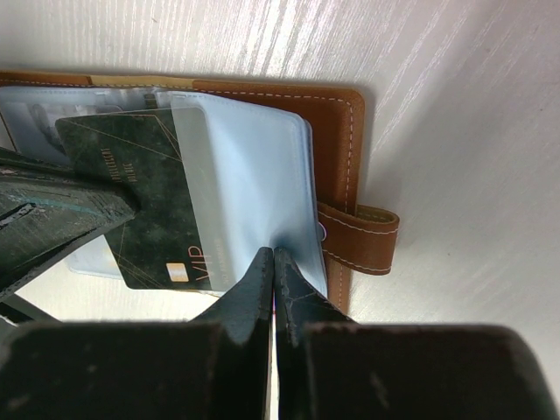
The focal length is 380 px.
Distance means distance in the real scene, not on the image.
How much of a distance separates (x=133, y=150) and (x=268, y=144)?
0.052m

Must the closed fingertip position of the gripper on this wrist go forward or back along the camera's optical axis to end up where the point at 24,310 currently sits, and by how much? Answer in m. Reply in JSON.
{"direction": "forward", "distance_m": 0.128}

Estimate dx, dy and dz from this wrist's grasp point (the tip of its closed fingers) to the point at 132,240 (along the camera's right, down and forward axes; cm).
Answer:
(-6.0, -0.4, 1.2)

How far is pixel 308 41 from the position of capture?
0.111 metres

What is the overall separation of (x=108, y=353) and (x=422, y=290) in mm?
129

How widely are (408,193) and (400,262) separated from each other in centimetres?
2.8

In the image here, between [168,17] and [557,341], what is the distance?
17.2cm

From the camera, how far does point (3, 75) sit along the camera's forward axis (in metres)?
0.157

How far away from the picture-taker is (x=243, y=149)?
12.9 cm

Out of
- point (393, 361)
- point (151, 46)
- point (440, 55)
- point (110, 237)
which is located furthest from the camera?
point (110, 237)

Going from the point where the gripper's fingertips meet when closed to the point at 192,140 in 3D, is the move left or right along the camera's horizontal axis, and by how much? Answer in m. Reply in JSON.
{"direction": "left", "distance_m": 0.028}

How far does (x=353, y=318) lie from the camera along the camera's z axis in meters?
0.161

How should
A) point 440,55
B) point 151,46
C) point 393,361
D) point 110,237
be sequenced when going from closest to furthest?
1. point 393,361
2. point 440,55
3. point 151,46
4. point 110,237

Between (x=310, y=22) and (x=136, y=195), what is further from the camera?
(x=136, y=195)

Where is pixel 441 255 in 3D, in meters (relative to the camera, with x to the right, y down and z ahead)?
(0.056, 0.016, 0.131)

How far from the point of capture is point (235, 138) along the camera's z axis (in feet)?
0.421

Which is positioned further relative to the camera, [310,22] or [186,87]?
[186,87]

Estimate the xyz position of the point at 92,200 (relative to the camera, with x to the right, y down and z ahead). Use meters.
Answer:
(-0.071, -0.003, 0.142)

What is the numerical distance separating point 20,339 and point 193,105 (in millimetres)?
106

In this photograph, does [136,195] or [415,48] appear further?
[136,195]

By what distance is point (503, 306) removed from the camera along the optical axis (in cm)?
13.2

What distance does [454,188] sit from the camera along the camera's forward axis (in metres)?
0.117

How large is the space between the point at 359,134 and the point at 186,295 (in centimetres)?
12.8

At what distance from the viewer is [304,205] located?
0.127 metres

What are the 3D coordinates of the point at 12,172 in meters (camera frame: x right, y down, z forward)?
(-0.096, -0.013, 0.134)

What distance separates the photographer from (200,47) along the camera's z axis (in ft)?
0.406

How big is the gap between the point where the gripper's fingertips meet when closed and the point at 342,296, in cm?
3.4
